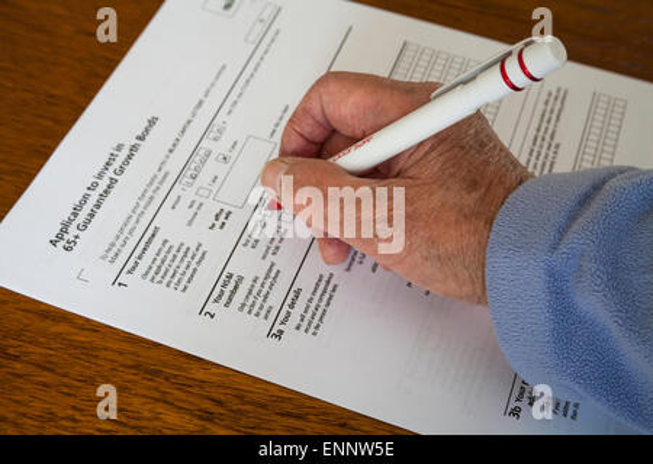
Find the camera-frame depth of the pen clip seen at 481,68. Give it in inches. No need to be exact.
approx. 14 inches
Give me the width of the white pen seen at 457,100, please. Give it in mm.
approx. 12 millimeters
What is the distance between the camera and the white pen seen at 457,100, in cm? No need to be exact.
approx. 36 centimeters
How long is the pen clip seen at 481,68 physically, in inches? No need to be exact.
approx. 2 inches
